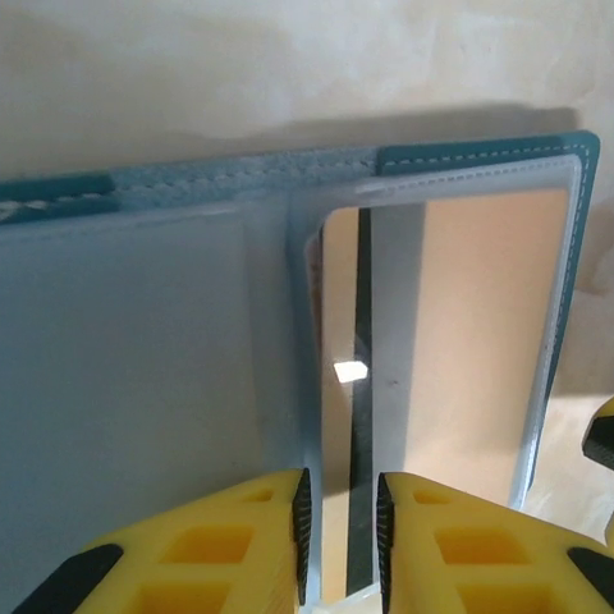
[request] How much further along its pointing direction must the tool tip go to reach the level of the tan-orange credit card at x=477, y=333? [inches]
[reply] The gripper's remaining advance to be level with the tan-orange credit card at x=477, y=333 is 1.0 inches.
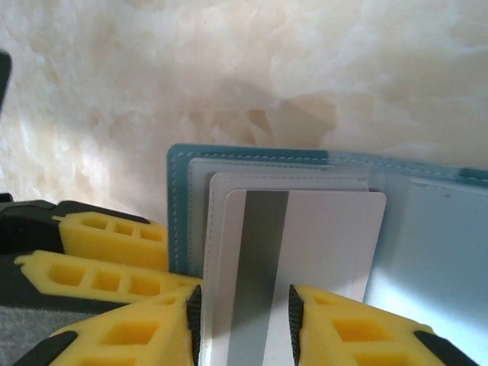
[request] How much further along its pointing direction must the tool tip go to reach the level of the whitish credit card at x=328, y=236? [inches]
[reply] The gripper's remaining advance to be level with the whitish credit card at x=328, y=236 is 0.5 inches.
